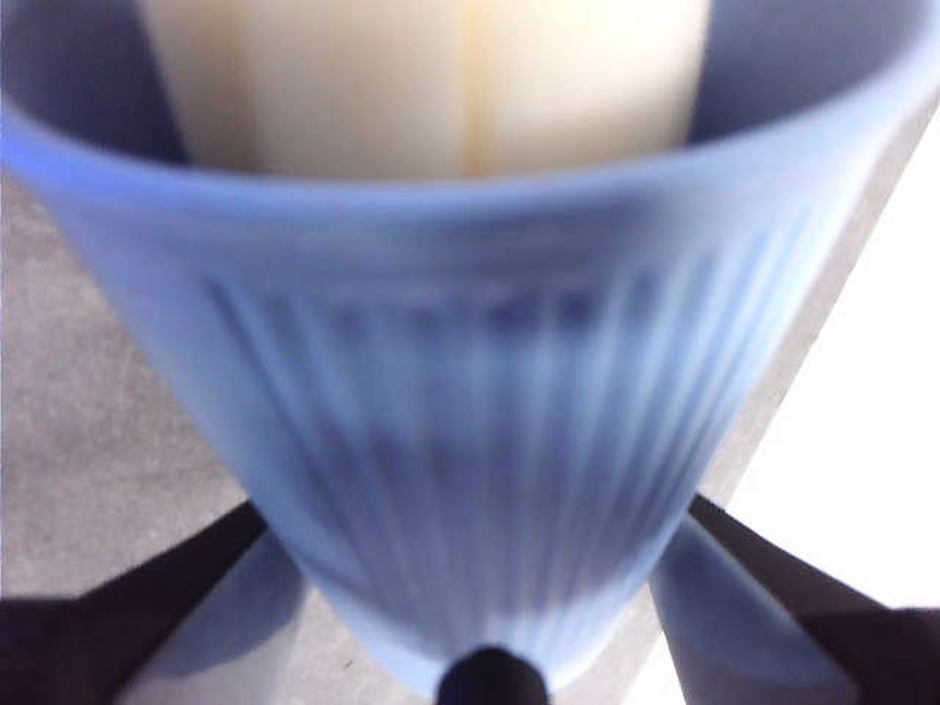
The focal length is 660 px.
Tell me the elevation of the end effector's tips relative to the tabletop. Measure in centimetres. 8.7 cm
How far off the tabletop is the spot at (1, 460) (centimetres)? 0.0 cm
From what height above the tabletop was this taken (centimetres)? 15.0 cm
